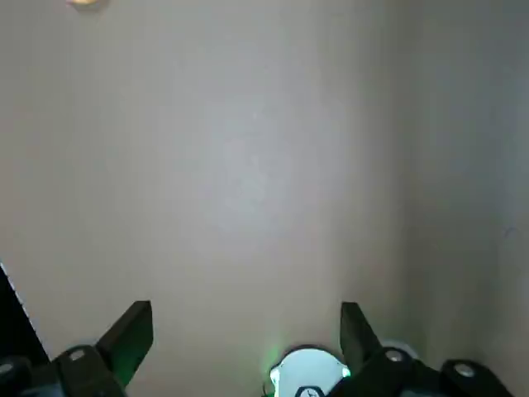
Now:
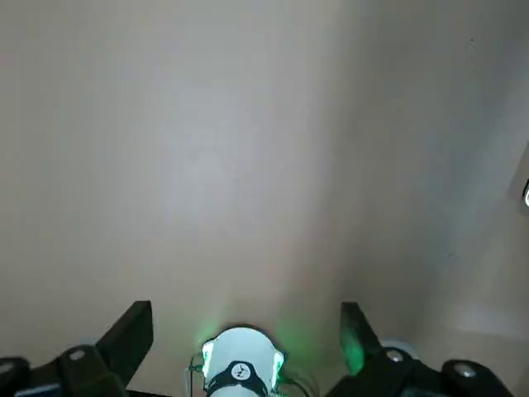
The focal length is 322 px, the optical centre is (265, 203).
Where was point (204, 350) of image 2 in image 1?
[272, 377]
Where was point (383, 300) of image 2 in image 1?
[447, 295]
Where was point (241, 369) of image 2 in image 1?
[309, 394]
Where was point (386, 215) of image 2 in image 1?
[425, 207]
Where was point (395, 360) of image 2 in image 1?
on the gripper
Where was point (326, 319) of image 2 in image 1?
[388, 325]
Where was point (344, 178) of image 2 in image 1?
[368, 180]
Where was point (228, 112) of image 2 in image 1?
[233, 147]
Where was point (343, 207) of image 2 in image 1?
[375, 210]
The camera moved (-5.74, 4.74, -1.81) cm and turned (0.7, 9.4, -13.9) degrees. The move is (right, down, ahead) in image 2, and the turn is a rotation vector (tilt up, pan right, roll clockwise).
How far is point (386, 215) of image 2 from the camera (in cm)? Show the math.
In image 1: (425, 207)
Lens distortion: small
With the camera's turn undone = (425, 207) rotated by (-0.7, -9.4, 13.9) degrees = (359, 240)
Shift in x = 359 − 386 = -27 px
Pixels from centre = 359 − 265 = 94 px
Depth = (focal length × move right − pixels from centre × move ahead) / shift = (322 × (-5.74) − 94 × (-1.81)) / (-27) = (-1848.28 − (-170.14)) / (-27) = -1678.14 / (-27) = 62.2 cm
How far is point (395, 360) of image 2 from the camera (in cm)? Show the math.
In image 1: it moves with the camera, so can't triangulate
Estimated depth ≈ 9.3 cm
